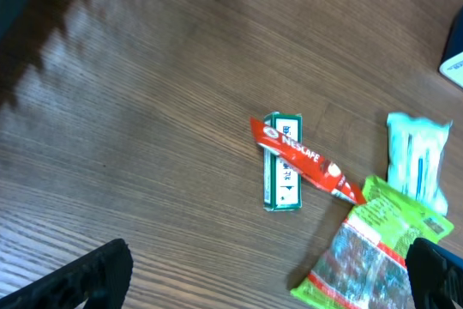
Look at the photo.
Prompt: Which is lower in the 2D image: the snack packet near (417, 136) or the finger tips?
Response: the finger tips

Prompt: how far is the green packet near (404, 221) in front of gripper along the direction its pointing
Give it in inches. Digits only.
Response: 7

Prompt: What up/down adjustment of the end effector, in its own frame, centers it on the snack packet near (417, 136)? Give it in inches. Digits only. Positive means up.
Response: -2

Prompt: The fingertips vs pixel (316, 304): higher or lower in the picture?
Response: higher

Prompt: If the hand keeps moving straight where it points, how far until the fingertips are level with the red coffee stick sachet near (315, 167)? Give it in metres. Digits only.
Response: 0.18

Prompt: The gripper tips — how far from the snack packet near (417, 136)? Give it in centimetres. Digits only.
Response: 31

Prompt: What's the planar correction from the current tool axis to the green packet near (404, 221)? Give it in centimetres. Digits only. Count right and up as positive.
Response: 16, -14

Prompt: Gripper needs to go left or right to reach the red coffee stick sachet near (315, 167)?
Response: right

